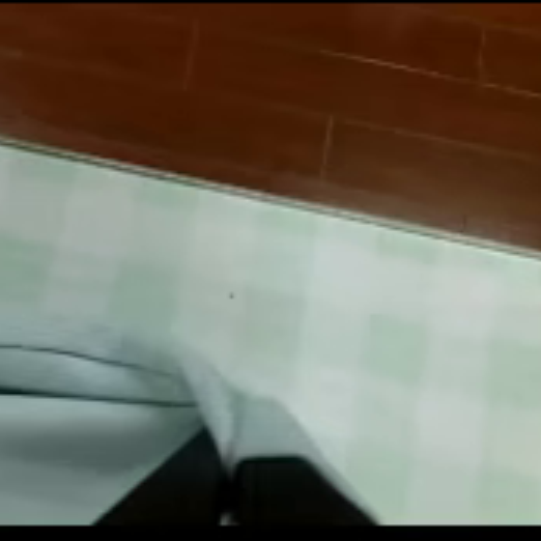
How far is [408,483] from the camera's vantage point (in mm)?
419

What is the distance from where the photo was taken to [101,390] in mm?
408

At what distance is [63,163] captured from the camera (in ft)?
1.46

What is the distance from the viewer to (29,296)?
1.373 feet

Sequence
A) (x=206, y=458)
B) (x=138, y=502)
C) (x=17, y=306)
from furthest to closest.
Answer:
(x=17, y=306) > (x=206, y=458) > (x=138, y=502)

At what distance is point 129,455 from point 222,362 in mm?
77

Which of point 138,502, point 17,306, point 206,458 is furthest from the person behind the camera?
point 17,306

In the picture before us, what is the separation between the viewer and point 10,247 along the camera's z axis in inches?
16.73

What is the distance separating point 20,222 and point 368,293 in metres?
0.22

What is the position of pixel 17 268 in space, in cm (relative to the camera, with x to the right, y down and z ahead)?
(-15.2, -0.1, 42.2)

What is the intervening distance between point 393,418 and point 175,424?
0.13 meters

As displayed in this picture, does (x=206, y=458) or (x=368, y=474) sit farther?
(x=368, y=474)

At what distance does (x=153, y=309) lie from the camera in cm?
42.8

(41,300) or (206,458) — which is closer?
(206,458)

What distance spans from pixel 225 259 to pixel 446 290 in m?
0.14

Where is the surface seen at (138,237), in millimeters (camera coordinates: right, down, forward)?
(-82, -20, 439)

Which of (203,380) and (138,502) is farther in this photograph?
(203,380)

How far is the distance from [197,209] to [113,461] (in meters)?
0.16

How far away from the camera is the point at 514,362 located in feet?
1.48

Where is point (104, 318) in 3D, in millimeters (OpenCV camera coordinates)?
(-100, 29, 423)

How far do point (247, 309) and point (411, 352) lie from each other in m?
0.10

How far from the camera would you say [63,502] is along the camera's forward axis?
1.264 feet

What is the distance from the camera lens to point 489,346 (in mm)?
452
